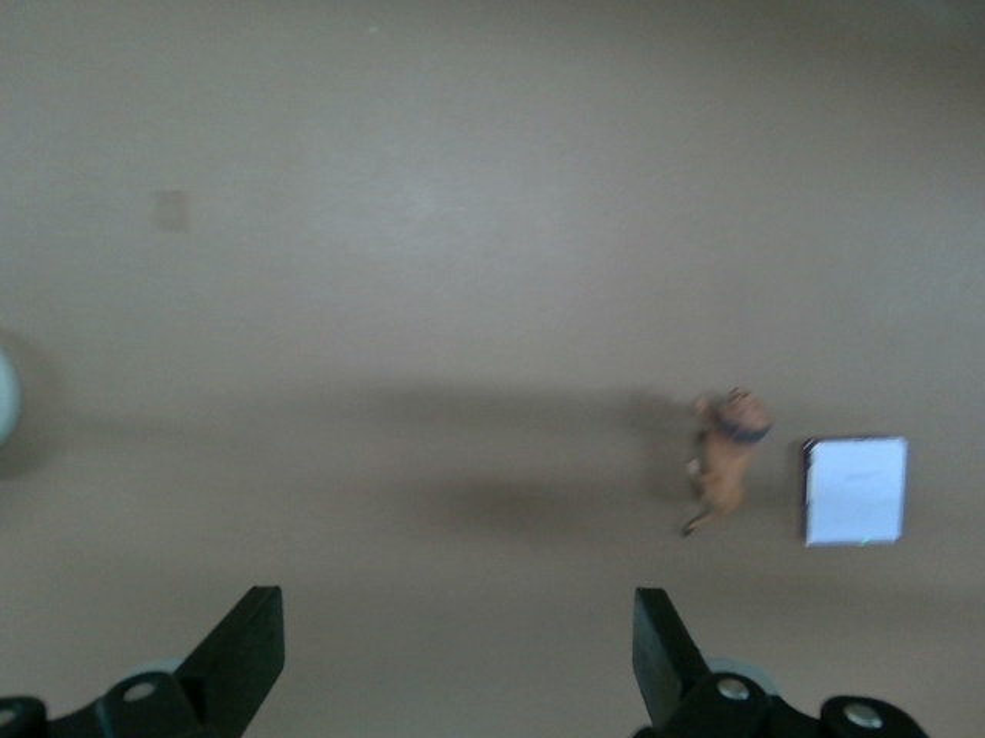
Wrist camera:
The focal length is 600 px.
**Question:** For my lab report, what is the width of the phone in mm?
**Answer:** 84 mm

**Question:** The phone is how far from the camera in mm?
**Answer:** 474 mm

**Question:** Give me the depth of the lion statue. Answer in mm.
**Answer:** 424 mm

